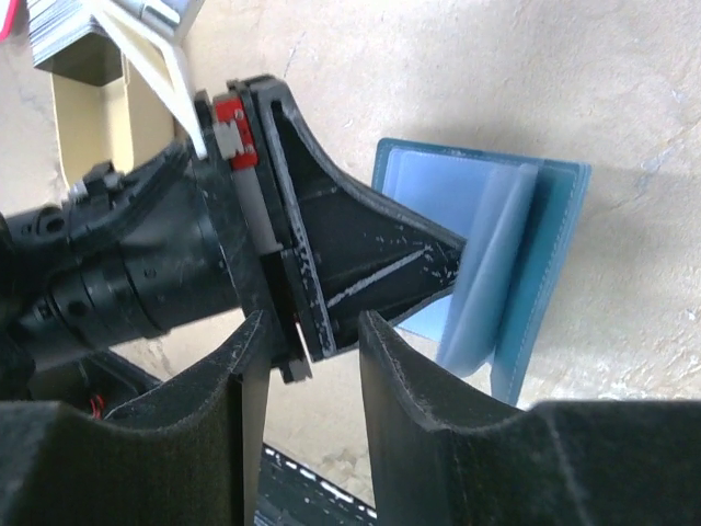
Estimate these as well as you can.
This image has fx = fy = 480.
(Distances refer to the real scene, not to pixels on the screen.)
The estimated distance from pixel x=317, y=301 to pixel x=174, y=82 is 0.08 metres.
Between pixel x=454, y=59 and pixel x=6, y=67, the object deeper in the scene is pixel x=6, y=67.
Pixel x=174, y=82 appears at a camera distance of 0.13 metres.
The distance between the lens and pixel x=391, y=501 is 0.08 metres.
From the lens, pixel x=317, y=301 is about 0.16 metres away.
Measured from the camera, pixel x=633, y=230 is 0.21 metres away.
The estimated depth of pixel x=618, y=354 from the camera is 0.22 metres.
